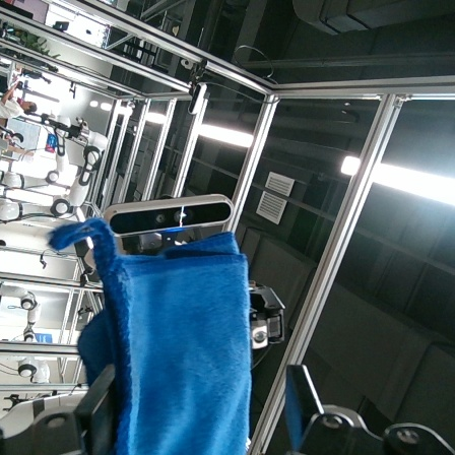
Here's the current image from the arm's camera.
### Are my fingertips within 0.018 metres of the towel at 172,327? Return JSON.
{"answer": false}

